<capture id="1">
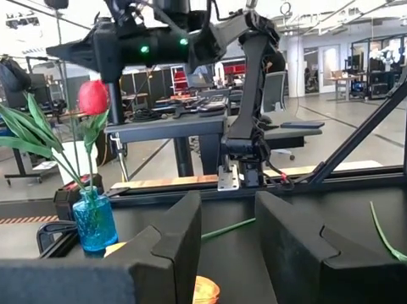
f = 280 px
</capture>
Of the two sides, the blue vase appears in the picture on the left.
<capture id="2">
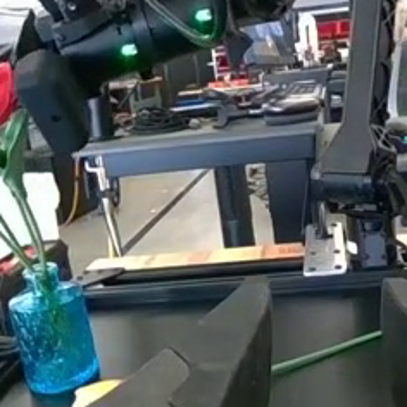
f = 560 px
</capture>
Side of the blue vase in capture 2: left.
